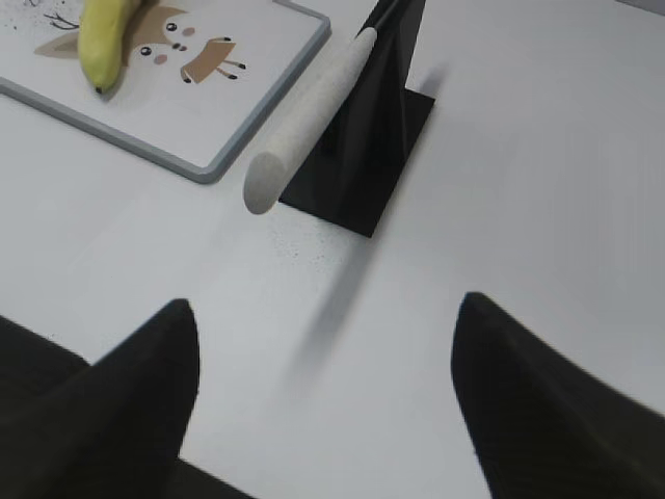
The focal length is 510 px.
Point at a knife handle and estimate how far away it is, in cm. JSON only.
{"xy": [307, 109], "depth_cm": 24.8}
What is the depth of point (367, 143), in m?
0.379
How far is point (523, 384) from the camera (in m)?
0.086
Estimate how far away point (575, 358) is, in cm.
35.0
